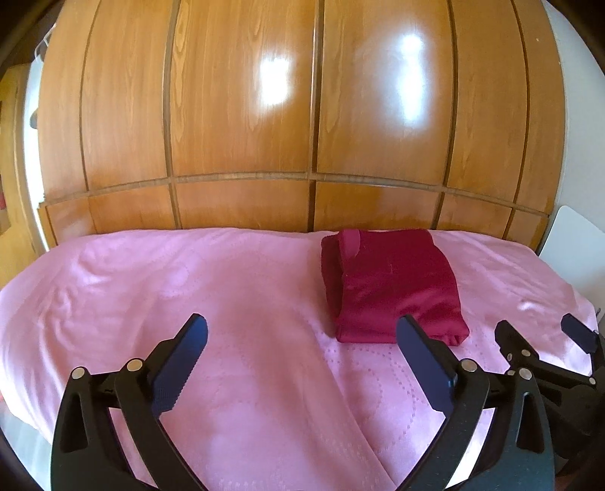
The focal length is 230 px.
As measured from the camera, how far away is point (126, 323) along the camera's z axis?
234 millimetres

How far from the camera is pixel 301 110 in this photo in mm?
427

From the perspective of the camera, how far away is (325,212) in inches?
21.75

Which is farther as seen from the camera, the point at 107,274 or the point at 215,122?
the point at 215,122

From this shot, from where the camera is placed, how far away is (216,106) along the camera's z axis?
0.41 meters

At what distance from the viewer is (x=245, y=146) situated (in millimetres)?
463

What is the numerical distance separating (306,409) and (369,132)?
51.8 cm

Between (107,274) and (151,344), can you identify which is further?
(107,274)

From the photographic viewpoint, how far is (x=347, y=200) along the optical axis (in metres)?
0.54

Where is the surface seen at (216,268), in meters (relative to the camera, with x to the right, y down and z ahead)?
(-0.147, 0.031, 0.365)

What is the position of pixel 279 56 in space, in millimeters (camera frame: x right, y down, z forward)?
(-52, -401, 356)

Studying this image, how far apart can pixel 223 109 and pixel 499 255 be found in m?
0.72

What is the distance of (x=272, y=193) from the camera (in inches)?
20.56

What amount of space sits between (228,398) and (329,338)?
0.14 m

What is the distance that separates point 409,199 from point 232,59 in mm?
537

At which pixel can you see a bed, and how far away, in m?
(189, 302), 0.295 m

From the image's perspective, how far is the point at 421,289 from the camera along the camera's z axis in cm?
27.9
